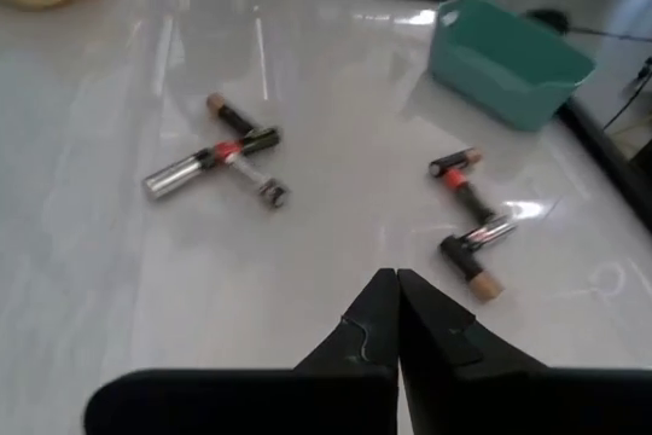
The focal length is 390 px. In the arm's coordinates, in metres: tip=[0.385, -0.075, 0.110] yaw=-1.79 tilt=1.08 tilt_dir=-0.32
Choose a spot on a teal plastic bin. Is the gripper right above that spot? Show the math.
Teal plastic bin: at (506, 62)
Going straight down, the gripper lands at: (332, 405)
Offset right in the picture ≈ 0.177 m
Offset up in the picture ≈ 0.365 m
Picture right, in the arm's axes = (cos(yaw), sin(yaw)) = (cos(-1.79), sin(-1.79)) = (-0.217, -0.976)
Picture up, in the arm's axes = (-sin(yaw), cos(yaw)) = (0.976, -0.217)
Move = offset right × picture right + offset up × picture up = 0.177 × (-0.217, -0.976) + 0.365 × (0.976, -0.217) = (0.318, -0.252) m
New position = tip + move = (0.385, -0.075) + (0.318, -0.252) = (0.703, -0.327) m
Length of the move = √(0.318² + (-0.252)²) = 0.406 m
Lined up (within 0.02 m)? 0.406 ≥ 0.02, so no
